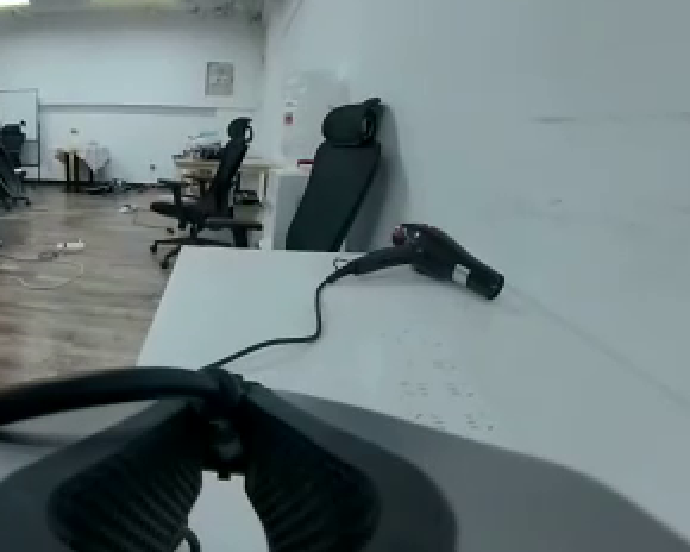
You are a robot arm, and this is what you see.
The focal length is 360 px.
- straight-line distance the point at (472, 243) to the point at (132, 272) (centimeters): 234
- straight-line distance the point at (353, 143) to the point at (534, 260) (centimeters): 79
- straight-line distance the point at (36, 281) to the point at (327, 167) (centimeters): 208
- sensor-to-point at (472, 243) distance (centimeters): 81
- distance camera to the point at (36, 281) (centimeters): 184
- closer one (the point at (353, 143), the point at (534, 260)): point at (534, 260)
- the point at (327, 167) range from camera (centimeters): 140
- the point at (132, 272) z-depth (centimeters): 230
